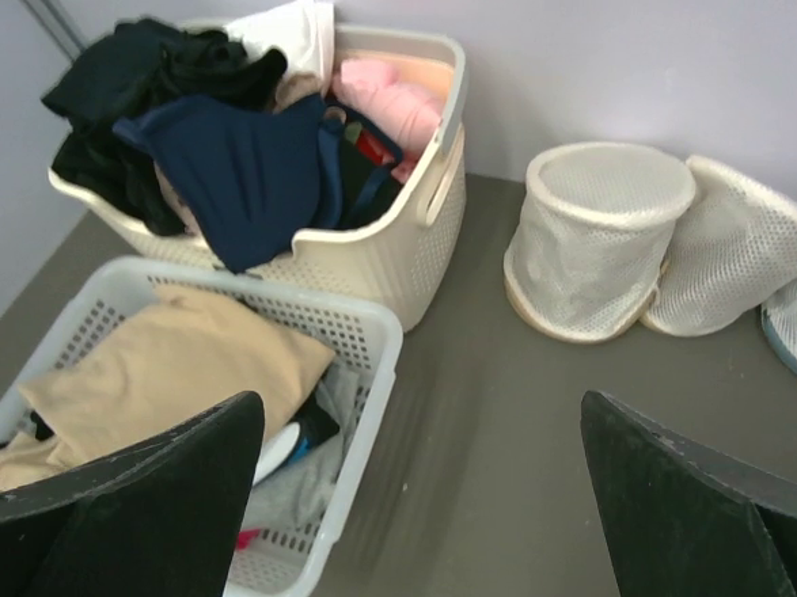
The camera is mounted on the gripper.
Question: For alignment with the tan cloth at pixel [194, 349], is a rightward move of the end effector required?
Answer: no

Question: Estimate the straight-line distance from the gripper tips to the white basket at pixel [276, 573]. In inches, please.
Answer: 14.7 inches

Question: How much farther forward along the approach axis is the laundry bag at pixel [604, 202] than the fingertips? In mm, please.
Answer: 310 millimeters

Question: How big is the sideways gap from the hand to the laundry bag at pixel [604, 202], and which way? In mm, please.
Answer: right 157 millimeters

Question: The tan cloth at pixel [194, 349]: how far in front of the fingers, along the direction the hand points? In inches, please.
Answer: 9.0 inches

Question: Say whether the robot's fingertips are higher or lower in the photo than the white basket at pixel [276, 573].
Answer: higher

